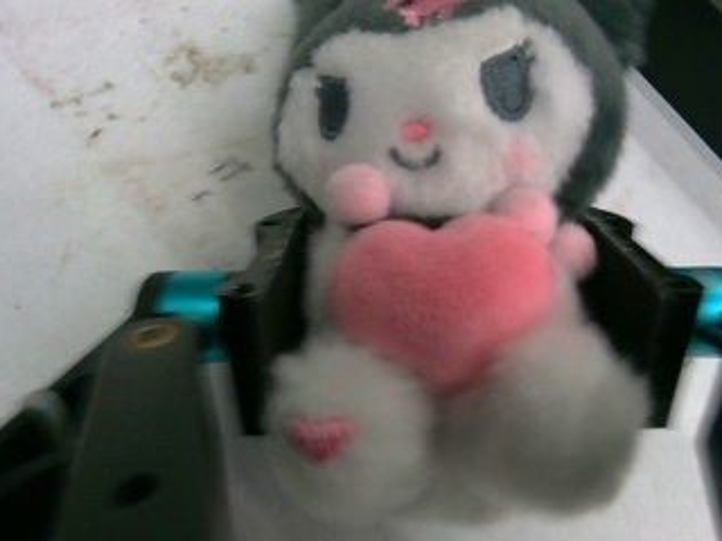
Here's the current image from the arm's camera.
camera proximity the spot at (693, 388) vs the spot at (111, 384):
spot at (111, 384)
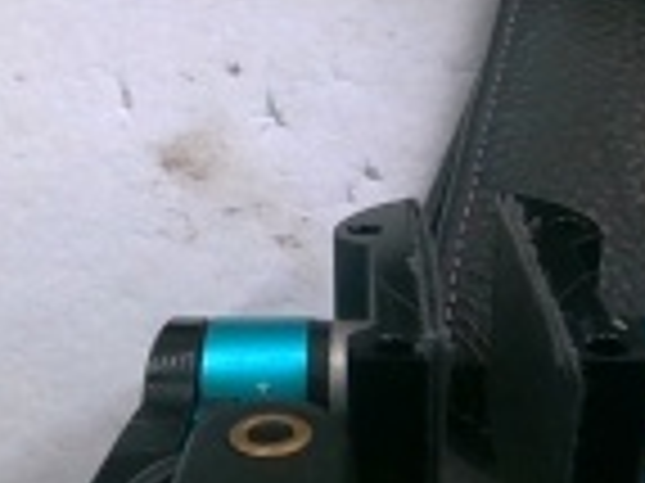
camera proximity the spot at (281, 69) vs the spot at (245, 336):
spot at (245, 336)
